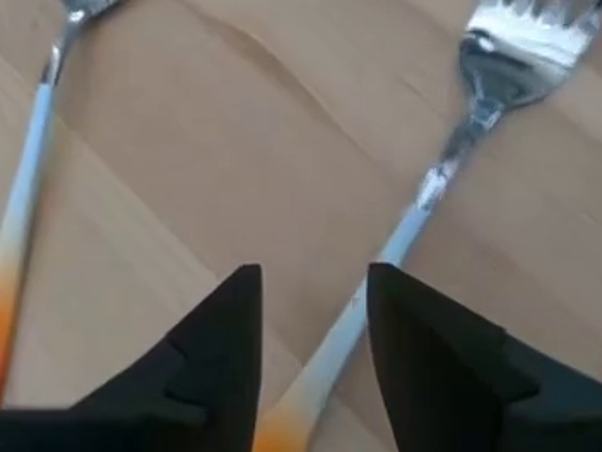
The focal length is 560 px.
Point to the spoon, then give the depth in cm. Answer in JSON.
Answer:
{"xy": [50, 93], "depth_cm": 14.0}

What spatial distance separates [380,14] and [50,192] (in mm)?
93

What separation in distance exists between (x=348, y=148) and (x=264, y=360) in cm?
5.0

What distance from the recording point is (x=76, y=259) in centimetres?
13.3

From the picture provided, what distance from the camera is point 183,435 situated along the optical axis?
4.4 cm

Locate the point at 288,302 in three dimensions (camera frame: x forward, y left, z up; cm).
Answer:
(12.0, 0.3, -1.6)

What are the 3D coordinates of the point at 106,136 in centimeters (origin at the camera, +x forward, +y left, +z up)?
(13.6, 5.0, 2.3)

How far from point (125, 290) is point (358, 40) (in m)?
0.080

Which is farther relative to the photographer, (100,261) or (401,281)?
(100,261)

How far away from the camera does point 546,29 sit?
0.374ft

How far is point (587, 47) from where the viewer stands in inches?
4.47

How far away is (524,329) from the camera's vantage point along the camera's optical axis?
0.109 metres

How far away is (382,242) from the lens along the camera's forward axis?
0.117 m

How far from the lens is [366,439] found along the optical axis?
11.3 cm

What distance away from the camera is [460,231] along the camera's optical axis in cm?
11.4

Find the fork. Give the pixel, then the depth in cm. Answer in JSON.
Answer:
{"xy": [510, 77], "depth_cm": 11.4}

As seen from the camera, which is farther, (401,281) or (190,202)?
(190,202)

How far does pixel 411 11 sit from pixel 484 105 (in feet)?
0.092
